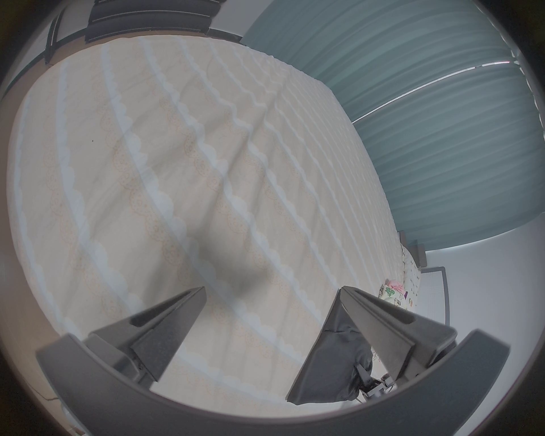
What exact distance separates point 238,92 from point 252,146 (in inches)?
5.18

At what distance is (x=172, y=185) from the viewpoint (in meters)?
0.13

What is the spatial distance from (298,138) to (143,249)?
1.092ft

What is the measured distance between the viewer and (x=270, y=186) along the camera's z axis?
0.21 meters

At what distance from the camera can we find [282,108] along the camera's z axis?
0.981 ft

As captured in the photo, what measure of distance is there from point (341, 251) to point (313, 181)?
167 millimetres

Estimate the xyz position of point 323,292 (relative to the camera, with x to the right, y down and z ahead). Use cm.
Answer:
(9.3, 13.4, 23.9)

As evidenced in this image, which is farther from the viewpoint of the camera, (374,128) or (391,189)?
(391,189)

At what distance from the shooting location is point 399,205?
1253mm

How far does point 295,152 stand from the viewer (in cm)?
27.4

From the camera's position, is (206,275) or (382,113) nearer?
(206,275)

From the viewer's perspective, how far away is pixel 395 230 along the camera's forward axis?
40.97 inches

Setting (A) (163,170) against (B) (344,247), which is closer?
(A) (163,170)

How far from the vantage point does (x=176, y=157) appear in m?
0.14

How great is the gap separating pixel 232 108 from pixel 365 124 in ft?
4.65

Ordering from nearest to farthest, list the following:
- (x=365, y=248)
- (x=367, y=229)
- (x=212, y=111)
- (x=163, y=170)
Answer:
1. (x=163, y=170)
2. (x=212, y=111)
3. (x=365, y=248)
4. (x=367, y=229)

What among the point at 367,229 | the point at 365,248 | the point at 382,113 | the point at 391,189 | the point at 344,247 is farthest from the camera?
the point at 391,189

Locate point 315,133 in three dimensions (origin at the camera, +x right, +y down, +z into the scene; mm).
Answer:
(124, -236, 369)

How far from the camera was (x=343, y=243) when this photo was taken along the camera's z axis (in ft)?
1.06

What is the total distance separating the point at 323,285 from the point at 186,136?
1.015ft

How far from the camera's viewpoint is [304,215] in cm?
24.8

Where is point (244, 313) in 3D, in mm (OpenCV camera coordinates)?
(-30, 106, 146)

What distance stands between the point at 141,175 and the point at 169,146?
4.5cm
